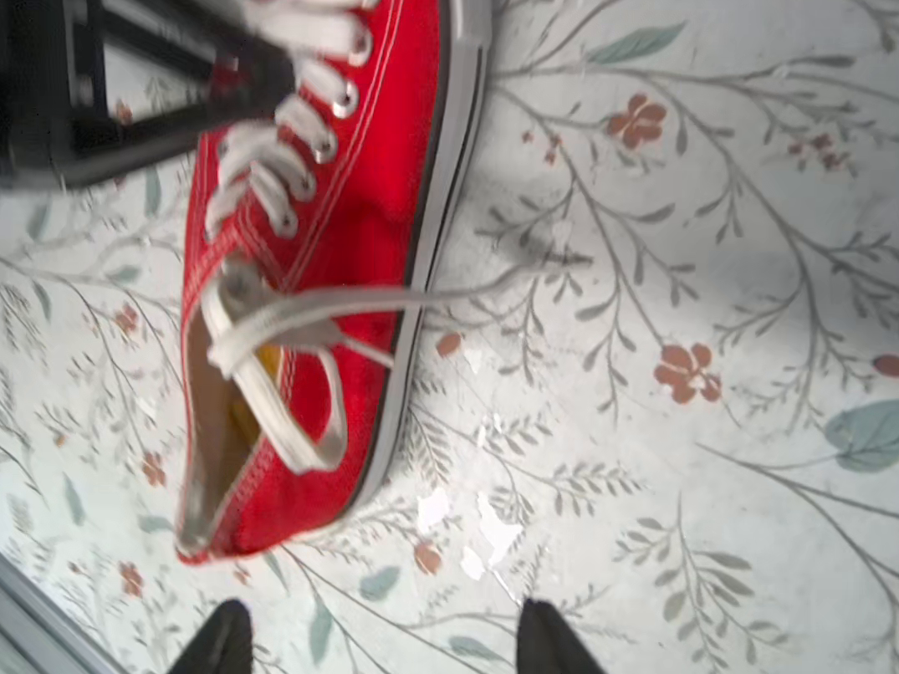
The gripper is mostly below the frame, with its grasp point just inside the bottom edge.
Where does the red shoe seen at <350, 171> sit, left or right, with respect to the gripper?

left

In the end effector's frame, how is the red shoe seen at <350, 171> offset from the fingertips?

left by 1.4 centimetres; up by 4.6 centimetres; forward by 11.6 centimetres

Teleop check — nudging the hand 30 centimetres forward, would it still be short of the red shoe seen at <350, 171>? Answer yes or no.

no

